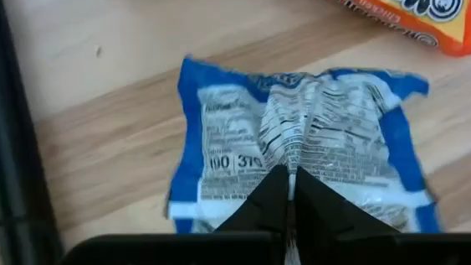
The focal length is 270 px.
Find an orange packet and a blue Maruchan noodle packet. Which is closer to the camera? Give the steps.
Orange packet: at (430, 7), depth ≈ 15.6 cm
Blue Maruchan noodle packet: at (320, 122), depth ≈ 12.7 cm
Compare the depths: 12.7 < 15.6
Closer: blue Maruchan noodle packet
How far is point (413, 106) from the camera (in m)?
0.189
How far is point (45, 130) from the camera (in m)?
0.177
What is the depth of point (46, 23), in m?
0.188
